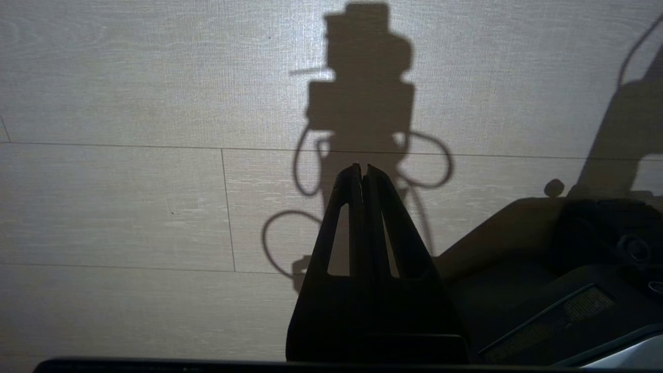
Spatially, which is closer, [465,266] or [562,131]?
[562,131]

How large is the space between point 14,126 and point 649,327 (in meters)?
0.704

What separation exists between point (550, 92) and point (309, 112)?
297 mm

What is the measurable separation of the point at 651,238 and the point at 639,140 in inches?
6.49

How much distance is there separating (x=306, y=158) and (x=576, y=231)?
35.8 centimetres

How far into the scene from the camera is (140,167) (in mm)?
457

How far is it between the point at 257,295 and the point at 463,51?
452mm

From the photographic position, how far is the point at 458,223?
1.570 feet

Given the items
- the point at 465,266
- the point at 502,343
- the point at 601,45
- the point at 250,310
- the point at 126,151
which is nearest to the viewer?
the point at 502,343

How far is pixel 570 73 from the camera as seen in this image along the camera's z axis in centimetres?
39.8

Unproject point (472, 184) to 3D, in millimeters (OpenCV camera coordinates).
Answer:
(191, -8, 456)

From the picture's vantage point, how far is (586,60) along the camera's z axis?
0.392m

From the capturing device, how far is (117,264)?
52.3cm

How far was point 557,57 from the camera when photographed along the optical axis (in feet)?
1.284

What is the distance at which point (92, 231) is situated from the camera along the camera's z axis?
50.1 centimetres

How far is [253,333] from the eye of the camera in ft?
1.866

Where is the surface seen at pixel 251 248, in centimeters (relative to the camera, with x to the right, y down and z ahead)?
(-12.0, 8.7, 50.1)

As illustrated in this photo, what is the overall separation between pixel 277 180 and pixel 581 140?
0.402 m

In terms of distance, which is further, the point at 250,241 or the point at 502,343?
the point at 250,241

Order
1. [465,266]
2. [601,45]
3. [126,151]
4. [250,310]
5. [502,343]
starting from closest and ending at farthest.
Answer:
[502,343]
[601,45]
[126,151]
[465,266]
[250,310]

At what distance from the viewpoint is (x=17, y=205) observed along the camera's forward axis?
0.489 m

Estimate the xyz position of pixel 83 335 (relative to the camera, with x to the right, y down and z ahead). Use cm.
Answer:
(-44.0, 25.7, 58.7)
